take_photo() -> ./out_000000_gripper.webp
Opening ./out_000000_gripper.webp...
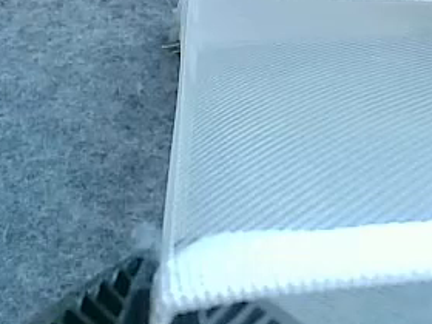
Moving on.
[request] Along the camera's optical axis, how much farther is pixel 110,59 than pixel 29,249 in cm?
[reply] 4.9 cm
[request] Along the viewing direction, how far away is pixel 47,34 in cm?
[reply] 29.1 cm
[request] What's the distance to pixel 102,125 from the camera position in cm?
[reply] 26.6 cm
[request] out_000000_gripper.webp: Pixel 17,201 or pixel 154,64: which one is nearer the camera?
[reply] pixel 17,201
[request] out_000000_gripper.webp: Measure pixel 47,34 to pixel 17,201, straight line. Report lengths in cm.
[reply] 8.2 cm
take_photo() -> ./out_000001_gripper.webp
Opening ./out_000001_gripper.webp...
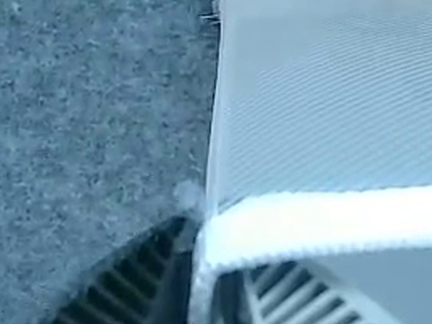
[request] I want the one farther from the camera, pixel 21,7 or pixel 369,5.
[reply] pixel 21,7
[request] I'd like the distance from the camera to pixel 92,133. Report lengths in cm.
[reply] 27.3 cm
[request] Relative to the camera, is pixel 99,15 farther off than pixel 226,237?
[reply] yes
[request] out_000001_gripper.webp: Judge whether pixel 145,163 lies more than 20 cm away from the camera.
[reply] yes
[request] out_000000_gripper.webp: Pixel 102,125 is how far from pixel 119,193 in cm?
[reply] 3.1 cm
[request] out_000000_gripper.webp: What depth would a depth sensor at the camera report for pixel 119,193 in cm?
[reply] 24.9 cm
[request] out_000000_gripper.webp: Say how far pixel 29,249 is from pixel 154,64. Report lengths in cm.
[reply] 9.3 cm
